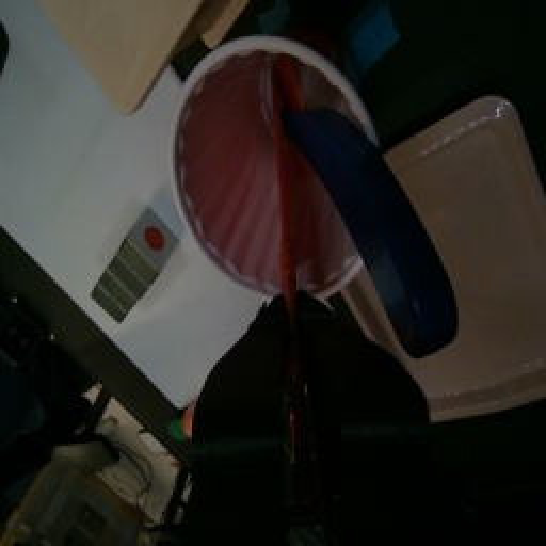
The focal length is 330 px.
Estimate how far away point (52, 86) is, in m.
0.284
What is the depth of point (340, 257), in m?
0.171
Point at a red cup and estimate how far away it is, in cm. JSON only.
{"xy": [235, 182], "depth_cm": 21.2}
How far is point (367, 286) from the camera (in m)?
0.304
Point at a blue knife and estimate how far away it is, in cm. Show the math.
Position in the image: (384, 237)
Endpoints: (352, 235), (410, 204)
Size in pixels = √((410 - 352)² + (235 - 204)²) = 66 px
Physical size ≈ 2.4 cm
Depth = focal length · physical size / size in pixels = 330 · 2.4 / 66 = 12.0 cm
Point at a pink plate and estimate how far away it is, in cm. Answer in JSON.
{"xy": [480, 216], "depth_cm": 24.8}
